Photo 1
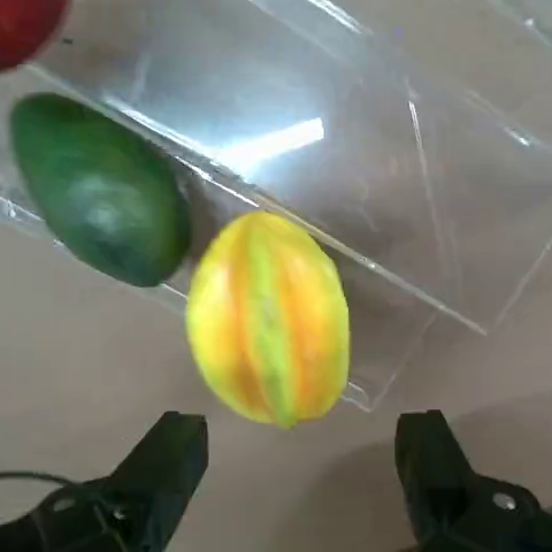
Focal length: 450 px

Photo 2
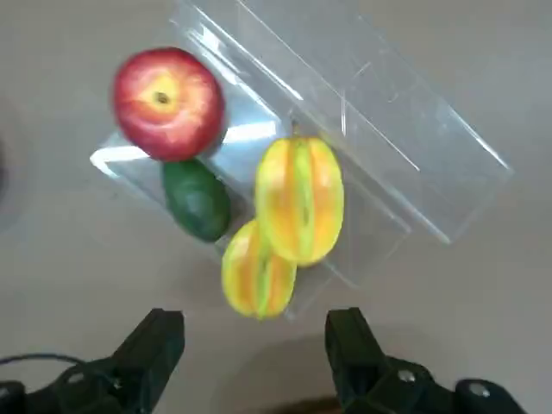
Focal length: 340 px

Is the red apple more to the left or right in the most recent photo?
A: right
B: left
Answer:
B
